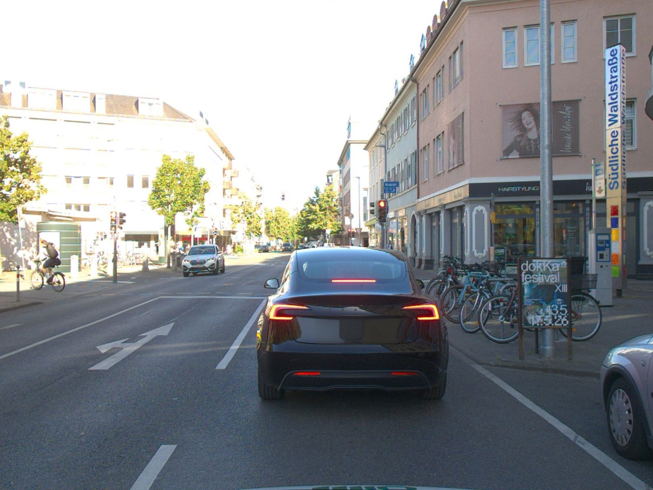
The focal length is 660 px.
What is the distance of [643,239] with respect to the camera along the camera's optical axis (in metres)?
25.3

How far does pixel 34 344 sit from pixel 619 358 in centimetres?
885

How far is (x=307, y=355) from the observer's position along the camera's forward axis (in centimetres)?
573

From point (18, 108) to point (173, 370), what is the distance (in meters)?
78.9

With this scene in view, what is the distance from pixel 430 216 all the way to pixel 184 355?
2955cm

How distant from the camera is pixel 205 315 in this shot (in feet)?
45.9

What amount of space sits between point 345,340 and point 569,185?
22652 millimetres

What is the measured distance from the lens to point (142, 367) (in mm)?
8303

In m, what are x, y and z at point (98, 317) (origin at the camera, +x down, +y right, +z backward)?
(1.50, -4.94, -14.33)

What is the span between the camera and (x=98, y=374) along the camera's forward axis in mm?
7797

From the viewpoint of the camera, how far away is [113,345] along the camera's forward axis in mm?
10040

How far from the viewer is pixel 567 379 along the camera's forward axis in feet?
24.4

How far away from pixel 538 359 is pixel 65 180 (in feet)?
257

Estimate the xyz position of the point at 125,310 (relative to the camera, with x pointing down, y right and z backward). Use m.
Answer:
(1.49, -4.83, -15.84)

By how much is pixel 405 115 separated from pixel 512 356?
37770 mm

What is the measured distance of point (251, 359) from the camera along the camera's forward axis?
8.70 metres

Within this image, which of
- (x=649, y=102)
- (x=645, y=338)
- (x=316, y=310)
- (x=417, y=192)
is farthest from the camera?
(x=417, y=192)

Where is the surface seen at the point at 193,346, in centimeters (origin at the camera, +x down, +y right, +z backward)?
(143, -197, -978)

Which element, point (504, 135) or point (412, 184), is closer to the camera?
point (504, 135)

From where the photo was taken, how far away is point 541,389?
688cm

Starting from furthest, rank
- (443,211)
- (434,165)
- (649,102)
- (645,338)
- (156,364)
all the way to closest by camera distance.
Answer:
1. (434,165)
2. (443,211)
3. (649,102)
4. (156,364)
5. (645,338)

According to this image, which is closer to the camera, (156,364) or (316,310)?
(316,310)

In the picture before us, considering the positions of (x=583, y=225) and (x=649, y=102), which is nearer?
(x=649, y=102)
